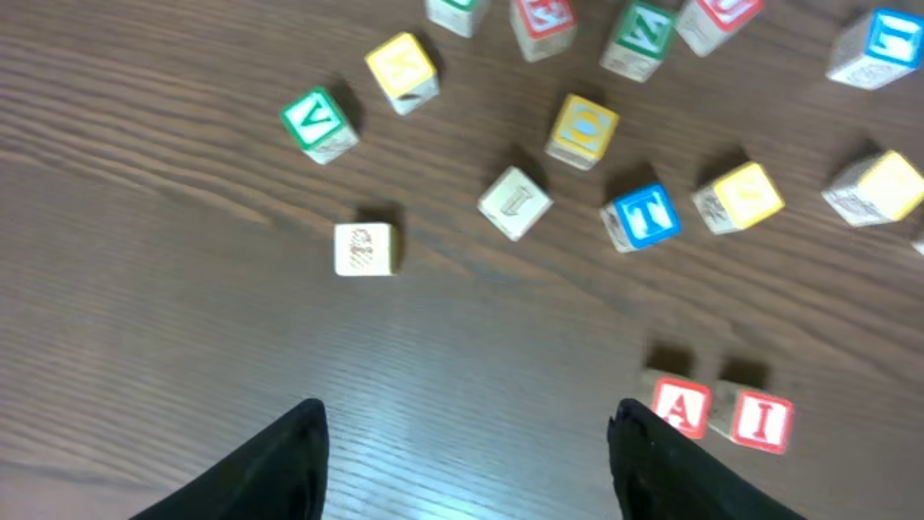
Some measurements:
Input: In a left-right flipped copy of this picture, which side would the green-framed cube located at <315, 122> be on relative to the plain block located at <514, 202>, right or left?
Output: right
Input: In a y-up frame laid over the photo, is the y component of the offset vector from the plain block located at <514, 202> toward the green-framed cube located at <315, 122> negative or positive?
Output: positive
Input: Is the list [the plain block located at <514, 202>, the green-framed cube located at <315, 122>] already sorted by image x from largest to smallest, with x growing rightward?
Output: yes
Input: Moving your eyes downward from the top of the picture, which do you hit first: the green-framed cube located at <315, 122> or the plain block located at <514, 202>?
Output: the green-framed cube
